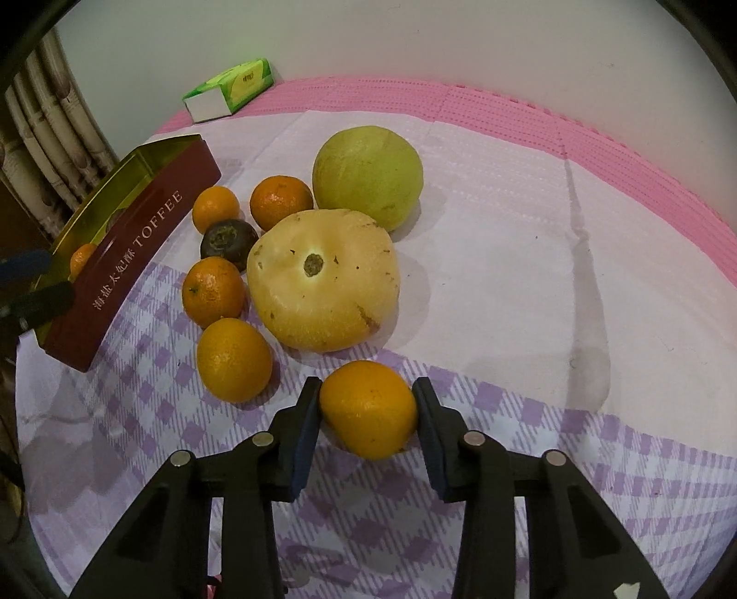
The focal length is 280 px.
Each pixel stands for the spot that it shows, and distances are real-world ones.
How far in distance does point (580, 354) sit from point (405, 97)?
33.2 cm

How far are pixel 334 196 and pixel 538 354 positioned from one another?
132mm

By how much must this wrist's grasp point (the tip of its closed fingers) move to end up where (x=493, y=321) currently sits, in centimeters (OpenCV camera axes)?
(6.4, -3.2, 0.8)

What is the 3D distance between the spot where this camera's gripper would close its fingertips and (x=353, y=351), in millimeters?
20

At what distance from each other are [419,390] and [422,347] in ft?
0.11

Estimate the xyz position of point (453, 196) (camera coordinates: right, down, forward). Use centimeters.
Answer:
(6.1, -8.2, 18.2)

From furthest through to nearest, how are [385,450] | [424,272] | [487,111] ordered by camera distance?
[487,111] > [424,272] > [385,450]

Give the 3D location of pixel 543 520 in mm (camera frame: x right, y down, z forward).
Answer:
(45, 53, 47)

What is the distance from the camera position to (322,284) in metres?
0.11

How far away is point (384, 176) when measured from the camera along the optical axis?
13.0 centimetres

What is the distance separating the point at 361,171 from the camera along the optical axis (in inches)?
5.04

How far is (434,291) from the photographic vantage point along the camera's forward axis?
0.15 metres

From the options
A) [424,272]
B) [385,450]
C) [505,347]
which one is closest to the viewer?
[385,450]

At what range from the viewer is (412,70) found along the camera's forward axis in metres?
0.29

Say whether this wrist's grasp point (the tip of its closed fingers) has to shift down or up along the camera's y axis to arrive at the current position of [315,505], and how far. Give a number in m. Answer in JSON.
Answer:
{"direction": "down", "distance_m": 0.049}

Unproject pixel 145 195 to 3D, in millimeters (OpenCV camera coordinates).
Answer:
(-175, -93, 160)

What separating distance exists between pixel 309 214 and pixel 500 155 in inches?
7.67

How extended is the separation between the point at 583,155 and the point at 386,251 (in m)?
0.29

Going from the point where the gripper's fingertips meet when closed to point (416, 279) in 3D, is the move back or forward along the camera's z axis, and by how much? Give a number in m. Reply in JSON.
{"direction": "forward", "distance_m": 0.023}

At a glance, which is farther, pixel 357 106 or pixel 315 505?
pixel 357 106

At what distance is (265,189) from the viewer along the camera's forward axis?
0.15 metres

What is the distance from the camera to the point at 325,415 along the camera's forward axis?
10.1 cm

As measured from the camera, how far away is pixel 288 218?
0.388 feet

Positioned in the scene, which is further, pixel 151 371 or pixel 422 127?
pixel 422 127

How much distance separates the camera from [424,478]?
107 millimetres

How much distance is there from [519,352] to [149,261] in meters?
0.28

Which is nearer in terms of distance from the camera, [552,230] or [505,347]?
[505,347]
